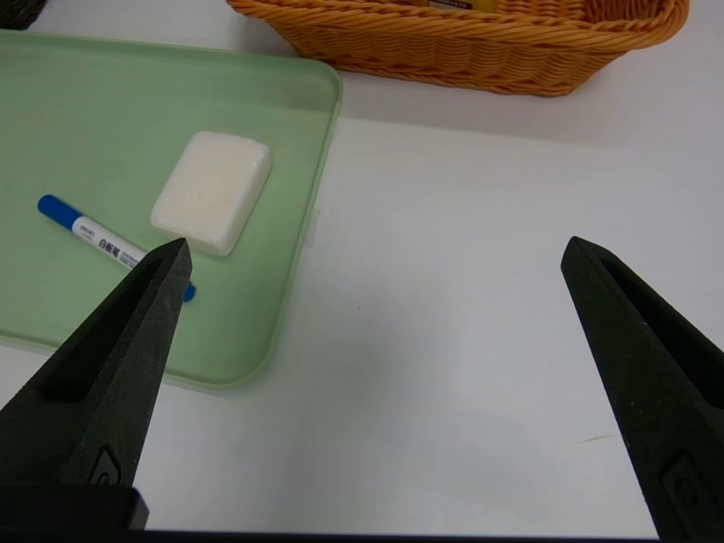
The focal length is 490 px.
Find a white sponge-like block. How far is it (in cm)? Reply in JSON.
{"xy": [213, 187], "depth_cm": 33.8}
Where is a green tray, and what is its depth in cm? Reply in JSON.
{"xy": [38, 114], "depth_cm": 41.6}
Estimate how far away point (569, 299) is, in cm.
31.4
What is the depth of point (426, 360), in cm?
30.7
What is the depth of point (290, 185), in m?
0.365
